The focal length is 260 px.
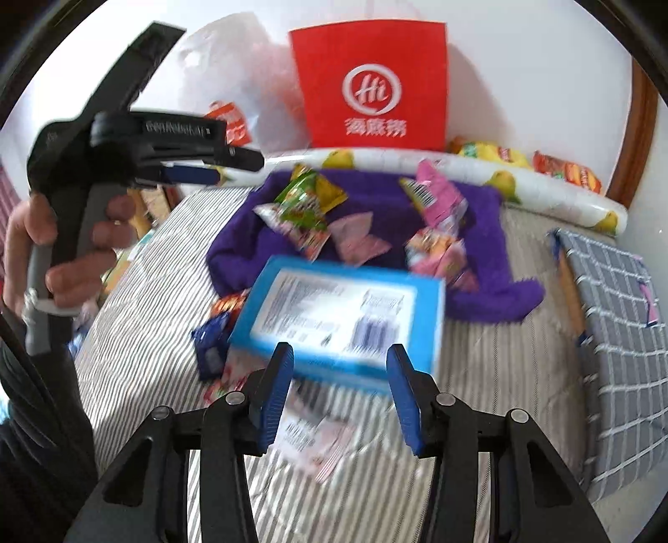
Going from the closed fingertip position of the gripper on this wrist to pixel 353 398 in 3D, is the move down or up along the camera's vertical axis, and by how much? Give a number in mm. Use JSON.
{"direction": "down", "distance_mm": 60}

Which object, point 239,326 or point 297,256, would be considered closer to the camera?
point 239,326

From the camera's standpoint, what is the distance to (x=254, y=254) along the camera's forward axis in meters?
0.318

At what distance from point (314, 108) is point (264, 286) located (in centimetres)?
31.6

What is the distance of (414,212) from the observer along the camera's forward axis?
0.330 meters

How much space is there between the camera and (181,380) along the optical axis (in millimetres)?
219

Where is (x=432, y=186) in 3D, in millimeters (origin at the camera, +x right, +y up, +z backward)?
(105, 110, -261)

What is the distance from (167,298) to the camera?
0.294 metres

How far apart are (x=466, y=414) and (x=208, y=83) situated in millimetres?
504

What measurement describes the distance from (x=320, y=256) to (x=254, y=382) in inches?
8.83

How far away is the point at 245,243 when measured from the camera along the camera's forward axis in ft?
1.024

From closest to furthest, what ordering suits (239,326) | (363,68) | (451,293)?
(239,326)
(451,293)
(363,68)

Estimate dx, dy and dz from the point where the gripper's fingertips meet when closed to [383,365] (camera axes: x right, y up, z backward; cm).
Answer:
(2.8, -1.6, -3.0)

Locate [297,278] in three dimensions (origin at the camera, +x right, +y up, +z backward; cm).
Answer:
(-3.4, 0.4, -20.9)

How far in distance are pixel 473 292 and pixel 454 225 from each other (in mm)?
99

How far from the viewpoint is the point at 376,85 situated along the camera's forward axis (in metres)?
0.288

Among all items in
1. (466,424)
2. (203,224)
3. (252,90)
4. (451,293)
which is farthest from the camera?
(203,224)

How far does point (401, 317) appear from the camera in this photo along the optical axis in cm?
17.6

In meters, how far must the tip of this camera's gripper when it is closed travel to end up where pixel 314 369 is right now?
0.061

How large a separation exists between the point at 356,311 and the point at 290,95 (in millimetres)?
407

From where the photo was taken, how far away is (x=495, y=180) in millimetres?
299

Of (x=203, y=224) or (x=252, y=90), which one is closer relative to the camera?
(x=252, y=90)

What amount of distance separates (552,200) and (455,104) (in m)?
0.249

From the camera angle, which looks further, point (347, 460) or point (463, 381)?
point (463, 381)

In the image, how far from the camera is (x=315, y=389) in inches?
8.22

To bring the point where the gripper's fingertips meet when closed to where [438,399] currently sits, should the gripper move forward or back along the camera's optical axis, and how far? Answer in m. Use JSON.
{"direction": "back", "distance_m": 0.054}

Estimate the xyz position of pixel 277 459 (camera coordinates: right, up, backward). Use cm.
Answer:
(-5.1, -14.5, -17.2)
